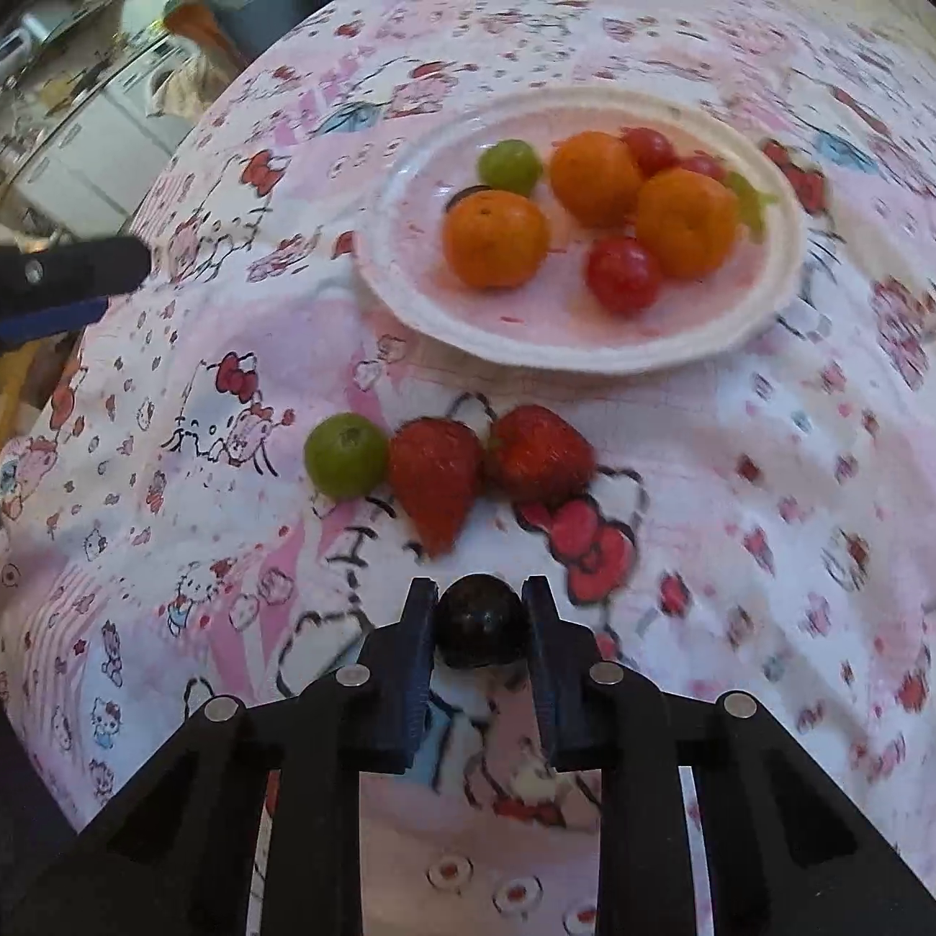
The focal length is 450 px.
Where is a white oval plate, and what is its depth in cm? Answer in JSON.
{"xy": [714, 339], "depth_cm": 12.4}
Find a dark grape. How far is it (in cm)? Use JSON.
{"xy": [480, 623], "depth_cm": 10.8}
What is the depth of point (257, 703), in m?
0.119
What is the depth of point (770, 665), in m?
0.103
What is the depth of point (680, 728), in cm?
6.5
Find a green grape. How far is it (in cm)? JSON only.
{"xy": [345, 456], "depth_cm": 14.6}
